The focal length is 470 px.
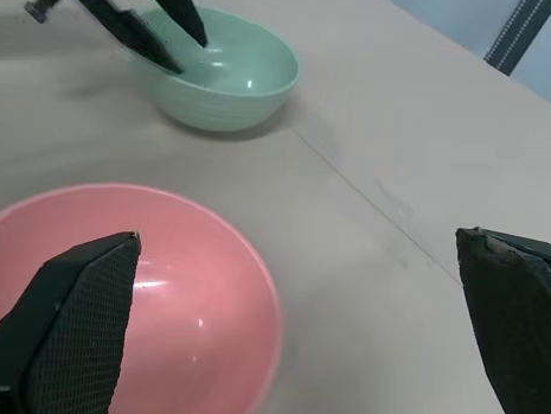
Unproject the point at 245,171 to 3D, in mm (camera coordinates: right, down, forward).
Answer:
(-22, -26, 342)

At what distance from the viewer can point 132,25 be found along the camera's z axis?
29.8cm

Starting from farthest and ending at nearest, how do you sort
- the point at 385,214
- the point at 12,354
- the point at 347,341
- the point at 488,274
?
the point at 385,214 → the point at 347,341 → the point at 488,274 → the point at 12,354

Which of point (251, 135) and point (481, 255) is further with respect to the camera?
point (251, 135)

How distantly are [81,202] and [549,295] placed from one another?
0.638 feet

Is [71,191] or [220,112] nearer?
[71,191]

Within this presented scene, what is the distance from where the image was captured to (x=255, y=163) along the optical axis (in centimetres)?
35.1

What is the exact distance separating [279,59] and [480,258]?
33.0cm

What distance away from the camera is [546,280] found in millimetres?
72

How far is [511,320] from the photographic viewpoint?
0.080 metres

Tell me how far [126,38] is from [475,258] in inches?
10.92

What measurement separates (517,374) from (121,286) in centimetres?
7.2

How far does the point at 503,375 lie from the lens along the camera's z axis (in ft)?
0.274

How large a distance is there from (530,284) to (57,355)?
2.80 inches

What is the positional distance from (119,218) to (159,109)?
0.154 metres

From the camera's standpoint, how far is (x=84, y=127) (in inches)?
12.52

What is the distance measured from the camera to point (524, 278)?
0.250ft

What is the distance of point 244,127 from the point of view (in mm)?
348

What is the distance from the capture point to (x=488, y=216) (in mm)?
399

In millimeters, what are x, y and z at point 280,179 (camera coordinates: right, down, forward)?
(3, -20, 348)

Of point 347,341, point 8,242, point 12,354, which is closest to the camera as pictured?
point 12,354

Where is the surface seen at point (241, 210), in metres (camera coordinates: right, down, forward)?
(-0.023, 0.002, 0.313)

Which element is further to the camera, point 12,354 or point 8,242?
point 8,242
